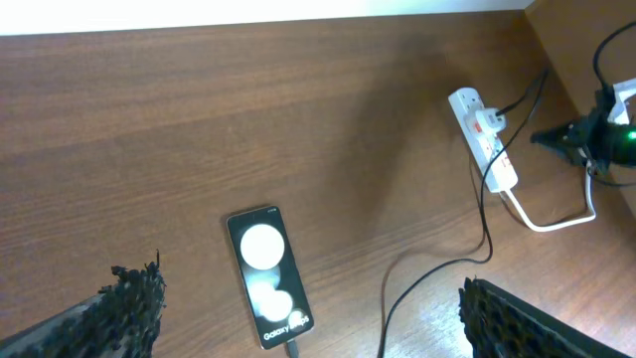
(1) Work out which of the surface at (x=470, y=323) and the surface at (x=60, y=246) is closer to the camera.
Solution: The surface at (x=470, y=323).
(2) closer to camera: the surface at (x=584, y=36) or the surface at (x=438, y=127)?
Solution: The surface at (x=438, y=127).
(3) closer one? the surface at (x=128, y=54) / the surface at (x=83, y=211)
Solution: The surface at (x=83, y=211).
